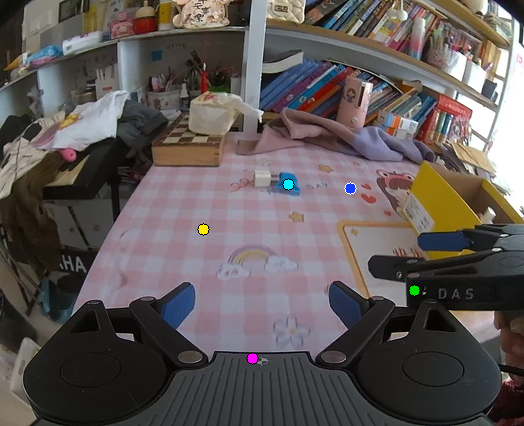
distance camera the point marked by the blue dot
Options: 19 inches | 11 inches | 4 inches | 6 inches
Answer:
19 inches
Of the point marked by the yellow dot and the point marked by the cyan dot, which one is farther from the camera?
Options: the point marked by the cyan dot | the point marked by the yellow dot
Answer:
the point marked by the cyan dot
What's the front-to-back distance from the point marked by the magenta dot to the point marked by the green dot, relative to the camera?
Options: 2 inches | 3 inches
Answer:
2 inches
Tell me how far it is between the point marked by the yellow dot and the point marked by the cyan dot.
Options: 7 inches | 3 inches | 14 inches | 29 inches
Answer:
7 inches
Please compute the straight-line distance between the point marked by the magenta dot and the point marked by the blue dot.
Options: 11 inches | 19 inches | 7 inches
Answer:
19 inches
